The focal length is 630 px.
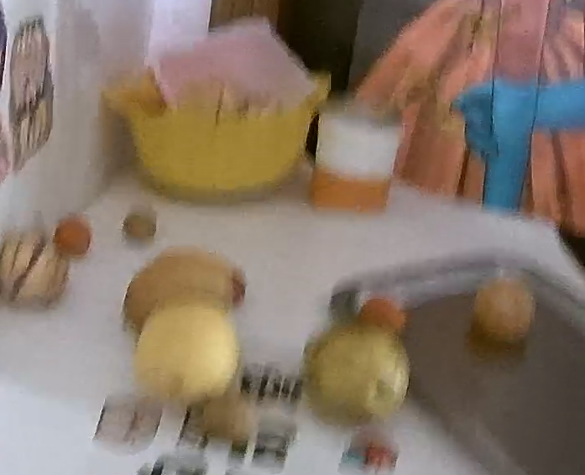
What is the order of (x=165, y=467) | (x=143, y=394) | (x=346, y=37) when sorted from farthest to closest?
1. (x=346, y=37)
2. (x=143, y=394)
3. (x=165, y=467)

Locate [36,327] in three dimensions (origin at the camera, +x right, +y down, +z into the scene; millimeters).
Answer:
(-164, 53, 371)

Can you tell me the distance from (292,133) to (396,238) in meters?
0.139

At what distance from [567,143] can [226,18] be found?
1.869 ft

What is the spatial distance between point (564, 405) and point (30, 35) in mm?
435

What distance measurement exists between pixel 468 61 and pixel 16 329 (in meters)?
0.757

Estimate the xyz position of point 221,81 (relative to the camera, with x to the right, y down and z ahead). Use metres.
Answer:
(-0.062, -0.141, 0.543)

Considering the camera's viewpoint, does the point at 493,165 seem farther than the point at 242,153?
Yes

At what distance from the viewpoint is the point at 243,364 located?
1.198ft

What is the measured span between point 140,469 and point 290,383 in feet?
0.362

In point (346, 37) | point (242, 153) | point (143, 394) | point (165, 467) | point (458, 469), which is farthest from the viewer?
point (346, 37)

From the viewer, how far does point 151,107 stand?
59.3 cm

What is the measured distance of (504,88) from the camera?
898 mm

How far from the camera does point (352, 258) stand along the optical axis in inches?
20.77

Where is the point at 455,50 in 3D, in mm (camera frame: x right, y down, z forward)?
(239, -287, 885)

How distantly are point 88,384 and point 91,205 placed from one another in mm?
271

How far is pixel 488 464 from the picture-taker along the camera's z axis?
0.307m

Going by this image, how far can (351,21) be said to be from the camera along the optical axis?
34.84 inches

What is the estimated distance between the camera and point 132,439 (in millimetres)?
293

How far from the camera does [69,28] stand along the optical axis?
1.531 ft

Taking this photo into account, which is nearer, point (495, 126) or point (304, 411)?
point (304, 411)

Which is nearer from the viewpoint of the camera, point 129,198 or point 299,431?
point 299,431

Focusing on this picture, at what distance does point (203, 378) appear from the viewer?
0.985 feet
